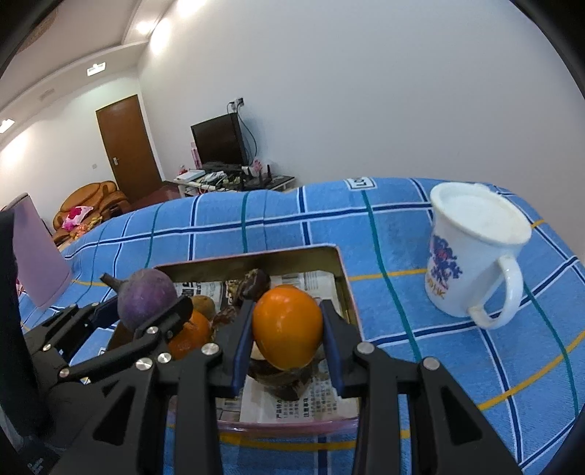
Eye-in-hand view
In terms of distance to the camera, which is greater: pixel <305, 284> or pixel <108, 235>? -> Pixel <108, 235>
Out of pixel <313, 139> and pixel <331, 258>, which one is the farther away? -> Pixel <313, 139>
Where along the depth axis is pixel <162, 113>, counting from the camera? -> Approximately 101.4 in
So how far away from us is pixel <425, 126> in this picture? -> Approximately 29.7 in
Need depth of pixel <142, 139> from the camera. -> Approximately 128.8 in
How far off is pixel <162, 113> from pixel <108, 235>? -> Approximately 135.0 in
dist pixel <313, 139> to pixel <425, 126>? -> Approximately 27.3 in
